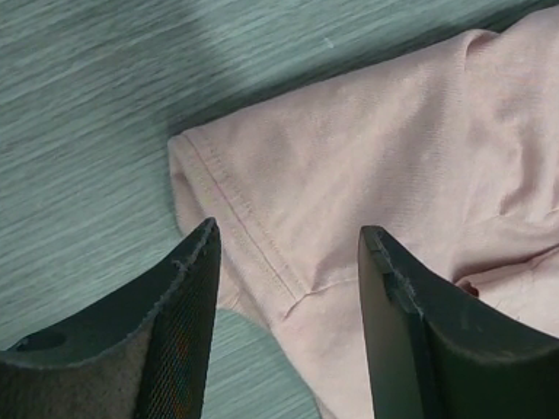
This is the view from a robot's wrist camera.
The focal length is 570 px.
- So which is further, point (6,12) or point (291,293)? Format: JSON
- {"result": "point (291,293)"}
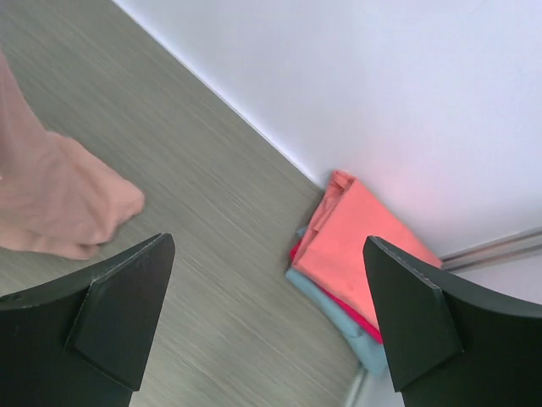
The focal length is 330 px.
- So which is further, point (257,268) or point (101,370)? Format: JSON
- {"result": "point (257,268)"}
